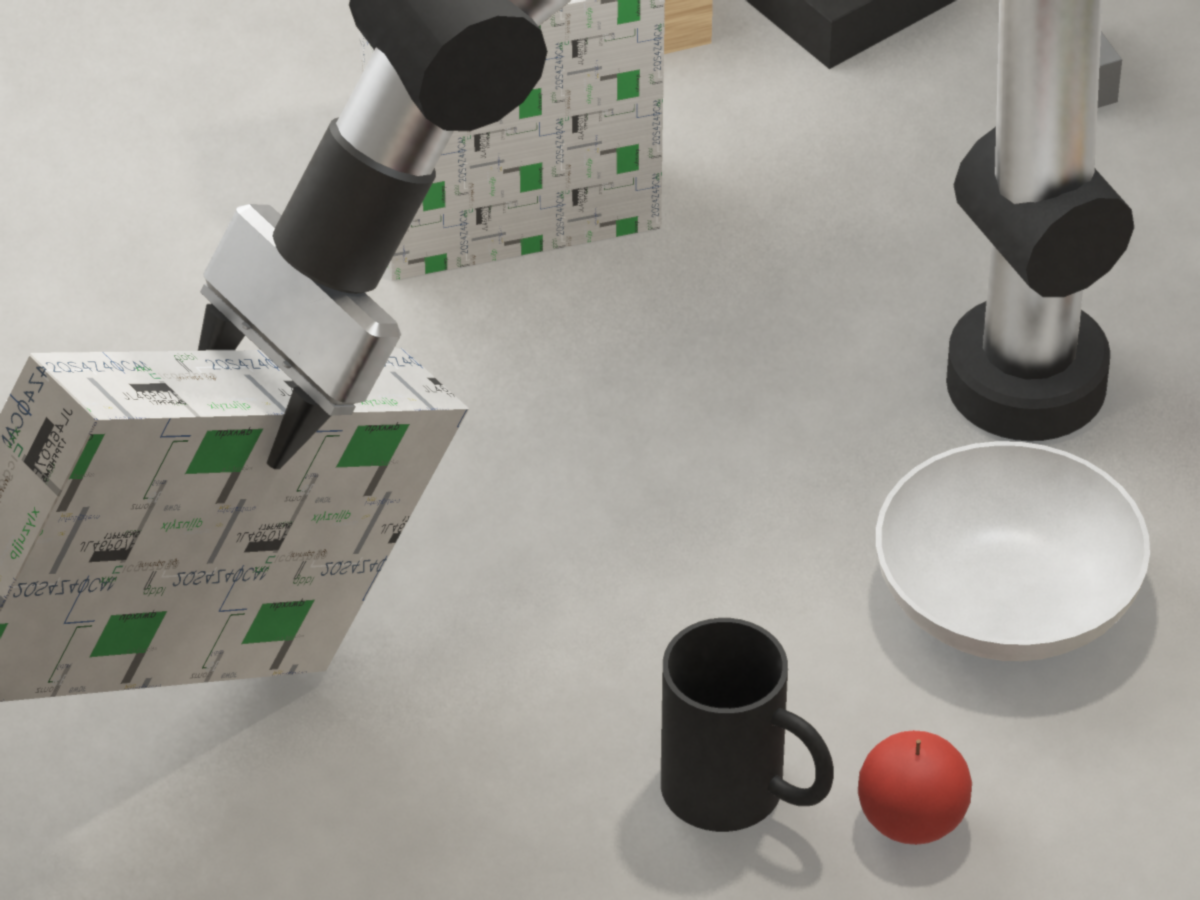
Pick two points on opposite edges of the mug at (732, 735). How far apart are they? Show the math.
Physical size ≈ 11.5 cm
Edges: (695, 623), (761, 820)
Apparent size = √((761 - 695)² + (820 - 623)²) = 208 px
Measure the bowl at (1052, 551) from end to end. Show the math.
Physical size ≈ 15.0 cm
Edges: (877, 551), (1149, 551)
Apparent size = 1149 - 877 = 272 px
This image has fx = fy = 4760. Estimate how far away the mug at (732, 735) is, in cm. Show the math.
Depth = focal length · physical size / apparent size = 4760 · 11.5 / 208 = 263.2 cm
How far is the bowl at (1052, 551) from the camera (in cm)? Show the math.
Depth = focal length · physical size / apparent size = 4760 · 15.0 / 272 = 262.5 cm
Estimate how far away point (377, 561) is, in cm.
257.8
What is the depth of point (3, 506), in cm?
235.8
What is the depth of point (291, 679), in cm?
262.2
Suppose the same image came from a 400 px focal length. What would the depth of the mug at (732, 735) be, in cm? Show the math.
Depth = focal length · physical size / apparent size = 400 · 11.5 / 208 = 22.1 cm
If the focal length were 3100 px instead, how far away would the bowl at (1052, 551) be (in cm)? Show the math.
Depth = focal length · physical size / apparent size = 3100 · 15.0 / 272 = 171.0 cm
